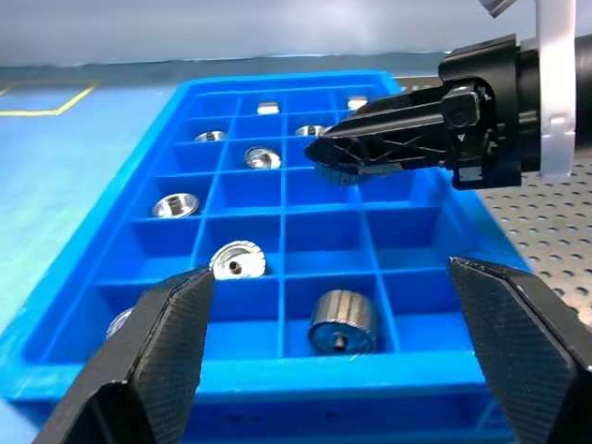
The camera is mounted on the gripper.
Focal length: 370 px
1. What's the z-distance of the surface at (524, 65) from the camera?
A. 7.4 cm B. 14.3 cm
B.
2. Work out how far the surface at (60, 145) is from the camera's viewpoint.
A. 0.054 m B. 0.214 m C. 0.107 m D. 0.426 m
D.
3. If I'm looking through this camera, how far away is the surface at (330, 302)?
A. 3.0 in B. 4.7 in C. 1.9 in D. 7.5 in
D.
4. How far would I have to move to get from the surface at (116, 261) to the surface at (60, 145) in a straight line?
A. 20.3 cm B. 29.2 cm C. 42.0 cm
B.
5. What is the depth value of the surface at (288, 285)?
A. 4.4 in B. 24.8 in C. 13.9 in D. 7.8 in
D.
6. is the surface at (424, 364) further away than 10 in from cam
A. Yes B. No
B.
